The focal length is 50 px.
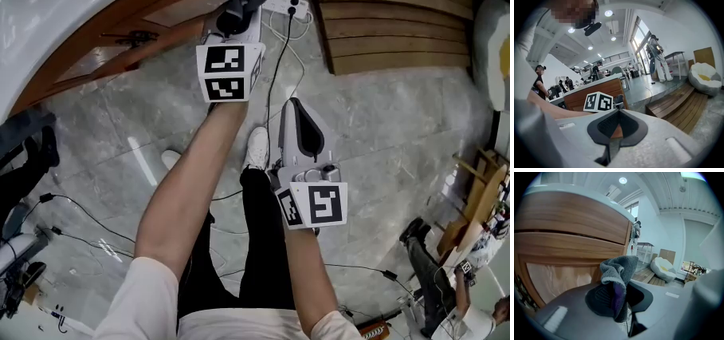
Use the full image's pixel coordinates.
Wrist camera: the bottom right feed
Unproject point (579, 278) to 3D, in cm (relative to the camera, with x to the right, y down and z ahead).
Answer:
(-7.9, 4.7, 7.9)

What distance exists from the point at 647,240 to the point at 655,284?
2.02 metres

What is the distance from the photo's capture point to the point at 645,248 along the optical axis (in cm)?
203.9

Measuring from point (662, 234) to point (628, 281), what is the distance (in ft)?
8.62

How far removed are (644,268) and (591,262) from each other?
172.7 centimetres

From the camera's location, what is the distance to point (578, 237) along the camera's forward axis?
0.06m

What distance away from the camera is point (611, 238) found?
0.10 m

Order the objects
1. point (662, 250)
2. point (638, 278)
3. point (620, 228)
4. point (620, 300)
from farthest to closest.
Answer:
point (662, 250) → point (638, 278) → point (620, 228) → point (620, 300)

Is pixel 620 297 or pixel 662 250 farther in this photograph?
pixel 662 250

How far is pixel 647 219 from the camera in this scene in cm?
207.0

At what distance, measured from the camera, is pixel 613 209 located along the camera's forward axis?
0.09 m

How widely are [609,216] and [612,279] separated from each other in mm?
118

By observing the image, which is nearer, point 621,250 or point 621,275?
point 621,275

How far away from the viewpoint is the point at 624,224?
0.12 m

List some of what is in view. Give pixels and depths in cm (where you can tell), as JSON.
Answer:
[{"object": "grey cloth", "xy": [619, 270], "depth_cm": 8.4}, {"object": "sink cabinet", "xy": [563, 237]}]

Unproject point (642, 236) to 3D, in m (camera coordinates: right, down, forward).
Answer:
(1.250, -1.019, 2.376)

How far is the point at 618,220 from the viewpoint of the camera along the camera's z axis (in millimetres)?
101

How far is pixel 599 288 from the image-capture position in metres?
0.06
